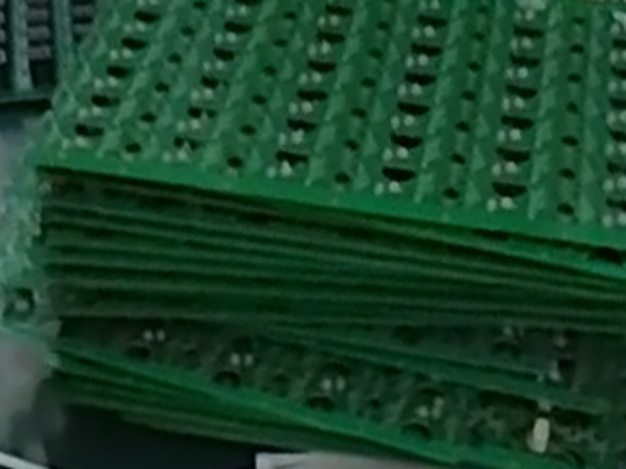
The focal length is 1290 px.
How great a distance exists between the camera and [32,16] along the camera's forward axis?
618mm

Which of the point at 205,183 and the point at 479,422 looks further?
the point at 479,422

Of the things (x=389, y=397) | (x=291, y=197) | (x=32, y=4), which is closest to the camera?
(x=291, y=197)

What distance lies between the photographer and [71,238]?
1.268 feet

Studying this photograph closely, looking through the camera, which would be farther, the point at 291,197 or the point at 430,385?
the point at 430,385

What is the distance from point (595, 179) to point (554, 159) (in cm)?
1.3

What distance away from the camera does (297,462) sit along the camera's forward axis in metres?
0.442

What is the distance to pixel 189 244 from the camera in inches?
15.05

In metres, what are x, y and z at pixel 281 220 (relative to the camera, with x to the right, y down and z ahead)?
(-0.009, -0.004, 0.368)

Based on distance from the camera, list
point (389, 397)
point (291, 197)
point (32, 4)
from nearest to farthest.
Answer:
point (291, 197) < point (389, 397) < point (32, 4)

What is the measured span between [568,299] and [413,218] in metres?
0.056

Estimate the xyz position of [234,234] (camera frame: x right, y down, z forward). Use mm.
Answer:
(-23, 0, 376)

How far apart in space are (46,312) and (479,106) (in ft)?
0.497

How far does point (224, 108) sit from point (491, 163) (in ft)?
0.261

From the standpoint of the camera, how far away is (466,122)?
1.265 ft

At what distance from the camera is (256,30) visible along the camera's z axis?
1.365 ft

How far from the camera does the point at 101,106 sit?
0.383 meters

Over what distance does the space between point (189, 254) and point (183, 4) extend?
91mm

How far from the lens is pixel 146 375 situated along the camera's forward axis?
1.347 feet

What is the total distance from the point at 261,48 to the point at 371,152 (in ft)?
0.192

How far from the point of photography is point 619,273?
1.172 ft

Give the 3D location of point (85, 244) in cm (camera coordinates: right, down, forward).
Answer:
(-6.9, 0.3, 38.8)

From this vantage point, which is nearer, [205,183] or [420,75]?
[205,183]
